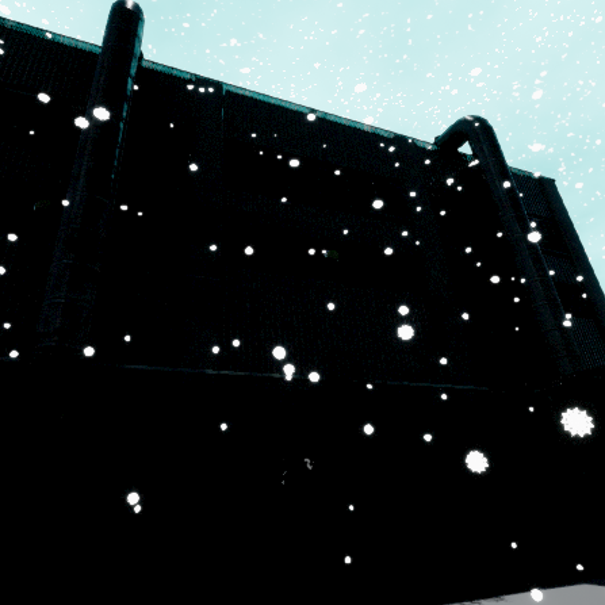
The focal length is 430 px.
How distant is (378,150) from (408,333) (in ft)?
44.2

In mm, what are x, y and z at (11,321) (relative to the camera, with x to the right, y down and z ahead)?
(-6251, 340, 8913)

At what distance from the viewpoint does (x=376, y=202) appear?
6801 millimetres

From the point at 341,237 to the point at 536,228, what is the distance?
1022 cm

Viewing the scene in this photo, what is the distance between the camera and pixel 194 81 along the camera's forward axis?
13907 mm

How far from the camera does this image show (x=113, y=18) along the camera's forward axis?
1111 cm

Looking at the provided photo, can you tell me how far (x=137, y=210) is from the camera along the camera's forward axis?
36.7 feet

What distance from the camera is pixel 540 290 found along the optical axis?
1421 cm

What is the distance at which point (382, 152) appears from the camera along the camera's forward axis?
1662cm

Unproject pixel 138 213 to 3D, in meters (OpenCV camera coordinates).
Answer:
(-4.41, -2.48, 11.15)

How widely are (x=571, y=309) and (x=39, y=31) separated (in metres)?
20.8

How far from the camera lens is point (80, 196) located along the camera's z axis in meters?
8.66

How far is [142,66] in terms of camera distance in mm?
13203

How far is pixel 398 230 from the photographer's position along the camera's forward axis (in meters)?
15.2

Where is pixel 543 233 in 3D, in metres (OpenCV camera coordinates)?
(10.25, -3.15, 19.16)
